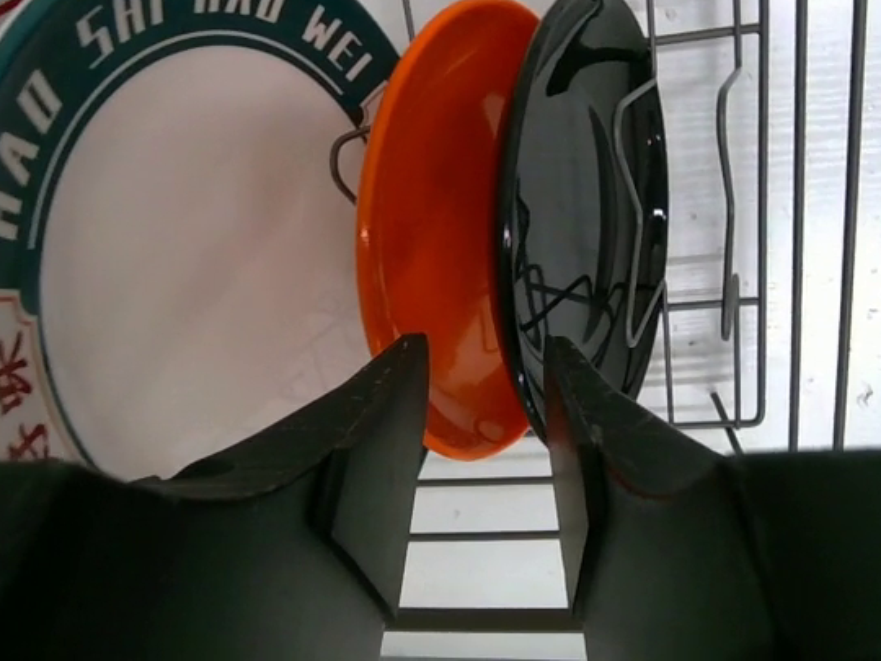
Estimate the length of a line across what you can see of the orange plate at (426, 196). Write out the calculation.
Real size ≈ 12.4 cm
Opposite edges: (439, 452), (450, 5)
Size in pixels = √((450 - 439)² + (452 - 5)²) = 447 px
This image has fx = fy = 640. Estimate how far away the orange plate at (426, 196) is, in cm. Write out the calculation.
Distance from the camera = focal length · real size / size in pixels = 640 · 12.4 / 447 = 17.8 cm
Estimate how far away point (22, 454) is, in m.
0.12
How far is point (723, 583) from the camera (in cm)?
3.7
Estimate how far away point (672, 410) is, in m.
0.32
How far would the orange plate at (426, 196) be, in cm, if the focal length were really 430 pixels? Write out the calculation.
Distance from the camera = focal length · real size / size in pixels = 430 · 12.4 / 447 = 11.9 cm
